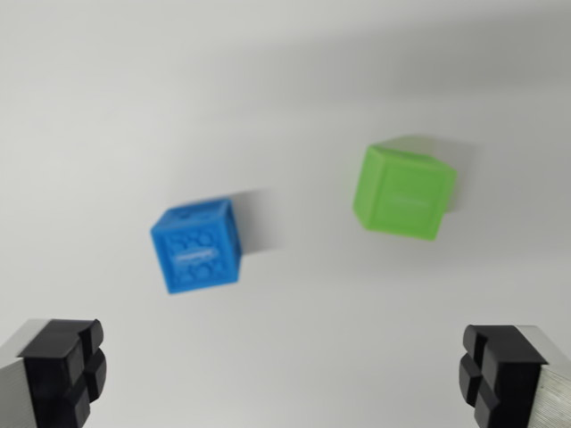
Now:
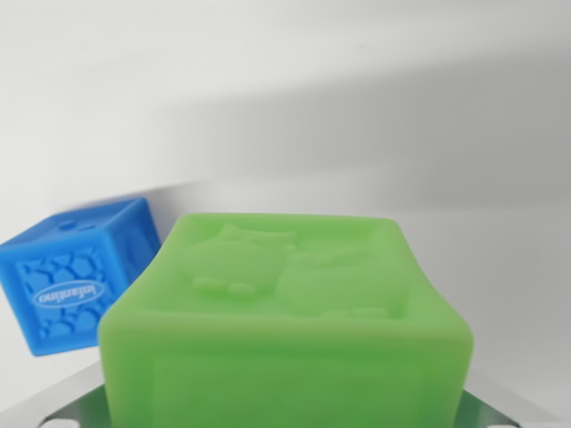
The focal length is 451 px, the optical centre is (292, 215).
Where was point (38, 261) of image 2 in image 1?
[179, 235]
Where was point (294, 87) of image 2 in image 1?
[327, 132]
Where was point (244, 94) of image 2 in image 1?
[296, 135]
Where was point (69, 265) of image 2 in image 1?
[197, 238]
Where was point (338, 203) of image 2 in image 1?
[352, 204]
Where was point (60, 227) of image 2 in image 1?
[180, 216]
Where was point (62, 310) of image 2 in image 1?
[189, 266]
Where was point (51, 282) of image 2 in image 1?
[185, 248]
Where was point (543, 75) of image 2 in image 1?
[478, 129]
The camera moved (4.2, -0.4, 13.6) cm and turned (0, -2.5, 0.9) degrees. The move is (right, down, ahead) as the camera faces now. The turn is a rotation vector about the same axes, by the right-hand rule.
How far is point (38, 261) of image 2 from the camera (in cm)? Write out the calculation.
Same point in image 1: (179, 235)
Lens distortion: small
Without the rotation = (179, 235) rotated by (0, 2.5, -0.9) degrees = (200, 236)
Shift in x = 200 - 38 = 162 px
Pixels from centre = 200 - 292 = -92 px
Depth = (focal length · move right - pixels from centre · move ahead) / shift = (451 · 4.2 - (-92) · 13.6) / 162 = (1894.2 - (-1251.2)) / 162 = 3145.4 / 162 = 19.4 cm
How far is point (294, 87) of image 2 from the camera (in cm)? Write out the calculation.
Same point in image 1: (327, 132)
Lens distortion: small
Without the rotation = (327, 132) rotated by (0, 2.5, -0.9) degrees = (346, 131)
Shift in x = 346 - 294 = 52 px
Pixels from centre = 346 - 292 = 54 px
Depth = (focal length · move right - pixels from centre · move ahead) / shift = (451 · 4.2 - 54 · 13.6) / 52 = (1894.2 - 734.4) / 52 = 1159.8 / 52 = 22.3 cm
